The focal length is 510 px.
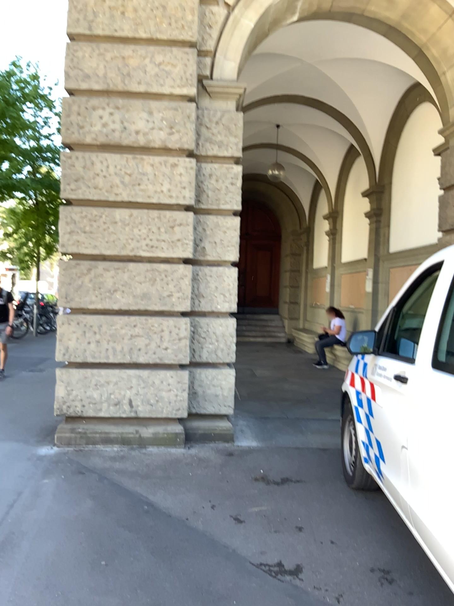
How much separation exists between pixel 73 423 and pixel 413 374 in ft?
11.3

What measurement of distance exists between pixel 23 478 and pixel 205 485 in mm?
1401

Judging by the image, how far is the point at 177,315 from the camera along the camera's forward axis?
4.89m

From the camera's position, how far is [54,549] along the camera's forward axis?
2871 millimetres

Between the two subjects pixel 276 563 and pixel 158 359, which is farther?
pixel 158 359

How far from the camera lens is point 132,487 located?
12.6 feet

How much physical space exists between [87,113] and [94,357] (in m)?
2.26

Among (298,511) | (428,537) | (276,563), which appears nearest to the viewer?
(428,537)

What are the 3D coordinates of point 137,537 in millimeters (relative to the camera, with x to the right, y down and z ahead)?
(-546, 1419, 3059)

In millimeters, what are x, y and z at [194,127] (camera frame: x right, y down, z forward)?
(-330, -1677, 4922)

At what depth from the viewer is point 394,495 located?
112 inches

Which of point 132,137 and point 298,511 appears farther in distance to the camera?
point 132,137

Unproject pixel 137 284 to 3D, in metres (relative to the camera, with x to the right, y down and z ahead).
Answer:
(-0.86, -0.16, 4.81)

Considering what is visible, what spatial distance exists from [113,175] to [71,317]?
4.54 feet

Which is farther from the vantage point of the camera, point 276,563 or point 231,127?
point 231,127

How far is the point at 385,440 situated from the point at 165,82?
12.0ft

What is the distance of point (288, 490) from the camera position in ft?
12.9

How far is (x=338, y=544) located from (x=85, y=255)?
3231mm

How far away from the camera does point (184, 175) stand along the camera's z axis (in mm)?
4871

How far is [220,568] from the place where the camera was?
9.06 feet

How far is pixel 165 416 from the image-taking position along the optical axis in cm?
488

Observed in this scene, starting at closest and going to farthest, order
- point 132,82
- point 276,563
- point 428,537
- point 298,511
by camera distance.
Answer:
point 428,537
point 276,563
point 298,511
point 132,82

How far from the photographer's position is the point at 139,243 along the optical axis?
4.79 m
